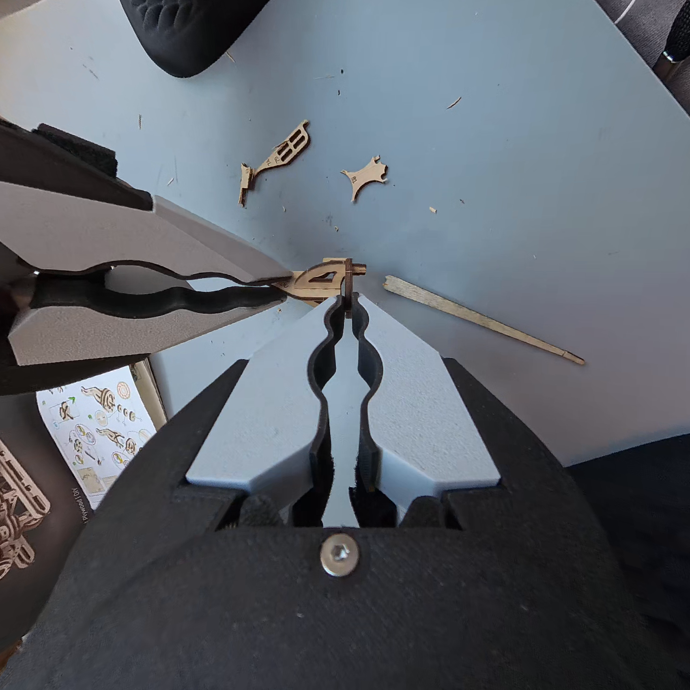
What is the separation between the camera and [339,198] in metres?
0.192

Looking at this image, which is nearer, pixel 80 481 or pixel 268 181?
pixel 268 181

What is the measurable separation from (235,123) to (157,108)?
7.8 centimetres

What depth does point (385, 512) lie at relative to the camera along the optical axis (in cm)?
20.2

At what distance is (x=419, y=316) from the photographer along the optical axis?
0.597ft

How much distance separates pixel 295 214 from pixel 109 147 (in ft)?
0.628

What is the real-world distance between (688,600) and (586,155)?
0.189 meters

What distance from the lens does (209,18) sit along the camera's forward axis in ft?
0.633

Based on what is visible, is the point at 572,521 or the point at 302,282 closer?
the point at 572,521

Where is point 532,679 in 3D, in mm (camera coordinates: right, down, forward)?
(22, 40, 41)

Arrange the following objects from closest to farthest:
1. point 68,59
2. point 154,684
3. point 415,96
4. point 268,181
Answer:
point 154,684
point 415,96
point 268,181
point 68,59

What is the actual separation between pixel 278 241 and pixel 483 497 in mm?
192

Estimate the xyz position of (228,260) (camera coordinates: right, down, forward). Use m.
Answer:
(-0.046, -0.034, 0.129)

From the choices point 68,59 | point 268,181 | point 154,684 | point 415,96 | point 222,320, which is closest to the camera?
point 154,684

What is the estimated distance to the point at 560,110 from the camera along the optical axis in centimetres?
14.3

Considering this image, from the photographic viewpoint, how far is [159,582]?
1.96 inches

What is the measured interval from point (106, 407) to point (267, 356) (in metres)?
0.258

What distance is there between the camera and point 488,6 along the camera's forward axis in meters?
0.148

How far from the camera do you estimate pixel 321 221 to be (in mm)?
198

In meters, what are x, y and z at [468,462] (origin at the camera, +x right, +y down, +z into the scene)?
(0.026, 0.024, 0.069)

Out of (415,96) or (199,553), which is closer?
(199,553)

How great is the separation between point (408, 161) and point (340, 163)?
41 mm

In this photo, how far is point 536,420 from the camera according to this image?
165 mm
